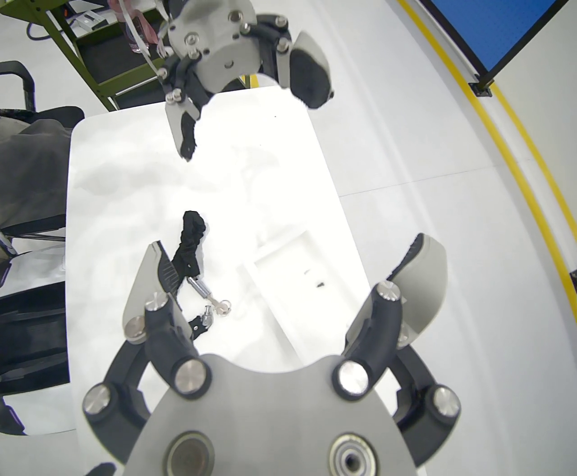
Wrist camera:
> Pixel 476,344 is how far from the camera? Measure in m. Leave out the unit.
1.003
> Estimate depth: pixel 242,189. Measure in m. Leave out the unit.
0.487
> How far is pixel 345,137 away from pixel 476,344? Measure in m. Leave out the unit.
1.312
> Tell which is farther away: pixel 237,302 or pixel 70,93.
pixel 70,93
